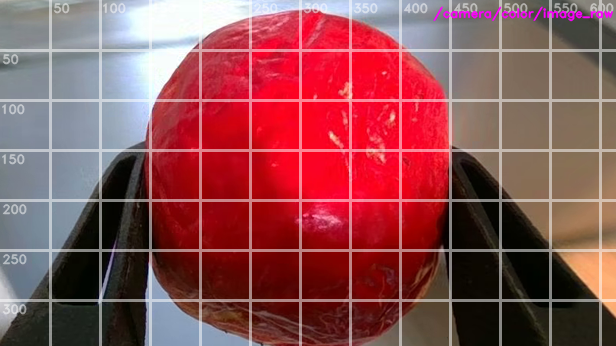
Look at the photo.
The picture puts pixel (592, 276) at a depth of 45 inches.
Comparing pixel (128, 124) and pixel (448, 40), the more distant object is pixel (448, 40).
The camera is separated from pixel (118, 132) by 19 inches.
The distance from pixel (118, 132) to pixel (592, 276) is 43 inches.
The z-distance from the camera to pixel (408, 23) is 21 inches.
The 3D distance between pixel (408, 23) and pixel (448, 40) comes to 3 inches.
